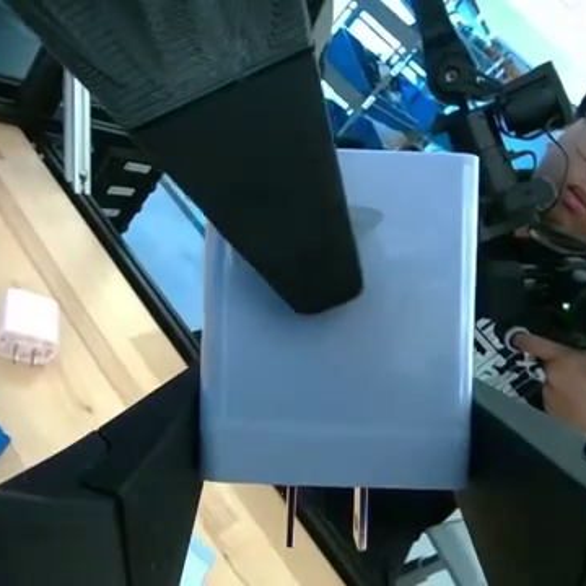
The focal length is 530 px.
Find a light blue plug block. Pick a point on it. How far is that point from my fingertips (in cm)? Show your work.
Where the fingertips would meet: pixel (322, 390), depth ≈ 11.0 cm
Light blue plug block: pixel (336, 393), depth ≈ 8.4 cm
Ahead = object depth − fingertip depth = 8.4 − 11.0 = -2.6 cm
Right of the fingertips ≈ 0.0 cm
Down from the fingertips ≈ -0.4 cm
Distance = √(ahead² + right² + down²) = √((-2.6)² + 0.0² + (-0.4)²) = 2.6 cm
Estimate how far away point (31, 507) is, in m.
0.042
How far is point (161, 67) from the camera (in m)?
0.067
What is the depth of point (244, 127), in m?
0.070
